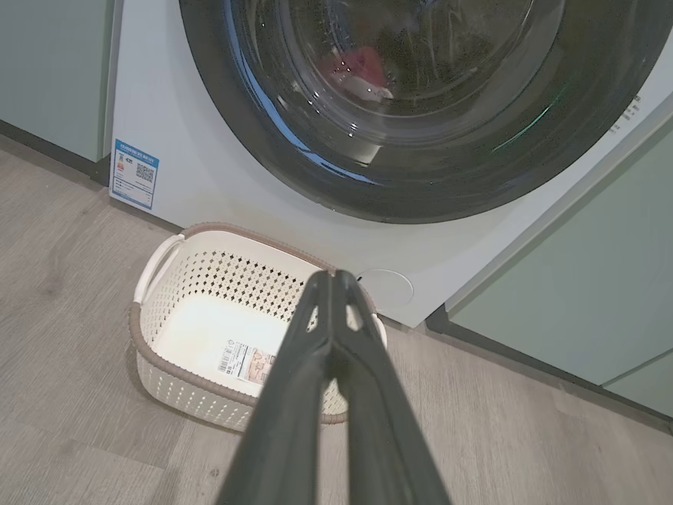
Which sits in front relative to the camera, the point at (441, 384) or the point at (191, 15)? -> the point at (191, 15)
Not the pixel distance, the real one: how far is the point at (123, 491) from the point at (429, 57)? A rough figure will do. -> 60 cm
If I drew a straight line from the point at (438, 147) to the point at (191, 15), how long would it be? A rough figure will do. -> 32 cm
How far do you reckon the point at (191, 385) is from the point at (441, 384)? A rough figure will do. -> 49 cm
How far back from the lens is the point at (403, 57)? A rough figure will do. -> 44 cm
